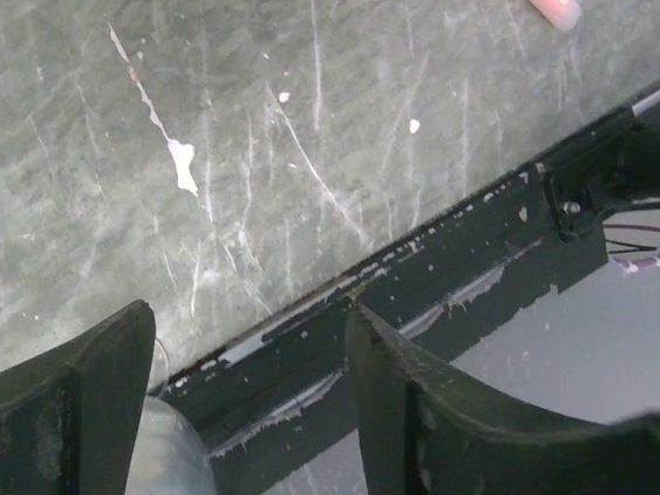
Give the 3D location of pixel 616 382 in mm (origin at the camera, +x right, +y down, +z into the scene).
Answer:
(287, 137, 541)

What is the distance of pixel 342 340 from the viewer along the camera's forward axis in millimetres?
389

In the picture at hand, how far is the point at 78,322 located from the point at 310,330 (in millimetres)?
163

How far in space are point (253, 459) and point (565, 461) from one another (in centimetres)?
35.9

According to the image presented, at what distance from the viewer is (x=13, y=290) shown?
0.282 meters

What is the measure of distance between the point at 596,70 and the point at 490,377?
0.925 ft

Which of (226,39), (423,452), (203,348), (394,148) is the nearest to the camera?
(423,452)

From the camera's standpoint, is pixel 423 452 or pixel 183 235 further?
pixel 183 235

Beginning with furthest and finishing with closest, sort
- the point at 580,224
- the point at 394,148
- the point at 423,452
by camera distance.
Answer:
the point at 580,224, the point at 394,148, the point at 423,452

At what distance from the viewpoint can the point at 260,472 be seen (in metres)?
0.373

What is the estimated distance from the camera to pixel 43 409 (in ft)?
0.227

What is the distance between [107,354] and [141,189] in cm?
23.0

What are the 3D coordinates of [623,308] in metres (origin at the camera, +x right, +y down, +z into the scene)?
(0.284, 0.059, 0.525)

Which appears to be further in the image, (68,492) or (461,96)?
(461,96)

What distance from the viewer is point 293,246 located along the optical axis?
360mm

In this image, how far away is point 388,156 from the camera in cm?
38.2

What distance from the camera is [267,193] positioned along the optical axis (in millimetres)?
345

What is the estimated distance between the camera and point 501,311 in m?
0.453

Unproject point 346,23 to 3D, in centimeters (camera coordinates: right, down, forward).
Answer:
(1.0, -15.4, 35.0)

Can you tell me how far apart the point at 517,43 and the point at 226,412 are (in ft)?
1.194

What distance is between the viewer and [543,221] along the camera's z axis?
1.505 ft

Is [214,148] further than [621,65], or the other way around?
[621,65]

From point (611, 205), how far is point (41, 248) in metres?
0.460
